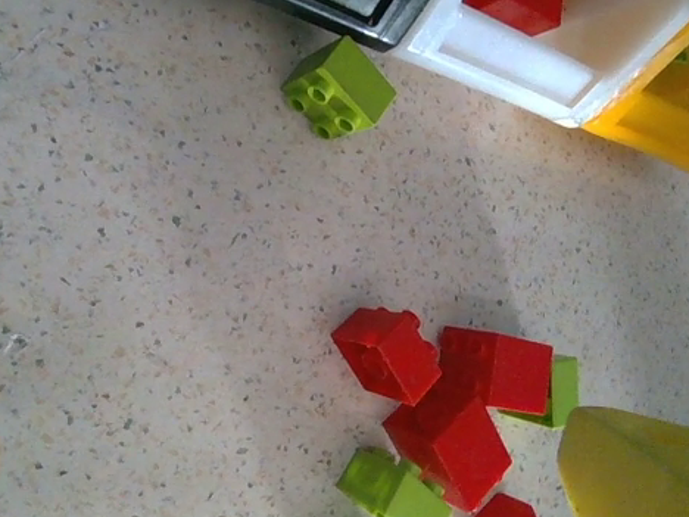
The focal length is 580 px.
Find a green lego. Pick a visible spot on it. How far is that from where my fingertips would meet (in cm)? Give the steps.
Where the fingertips would meet: at (274, 433), depth ≈ 9.3 cm
Green lego: at (336, 87), depth ≈ 21.6 cm
Forward = object depth - fingertip depth = 21.6 - 9.3 = 12.3 cm
Right of the fingertips ≈ 2.5 cm
Down from the fingertips ≈ -8.5 cm
Distance = √(forward² + right² + down²) = √(12.3² + 2.5² + (-8.5)²) = 15.2 cm
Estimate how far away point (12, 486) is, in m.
0.18
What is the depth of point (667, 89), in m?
0.36
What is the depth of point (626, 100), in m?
0.28
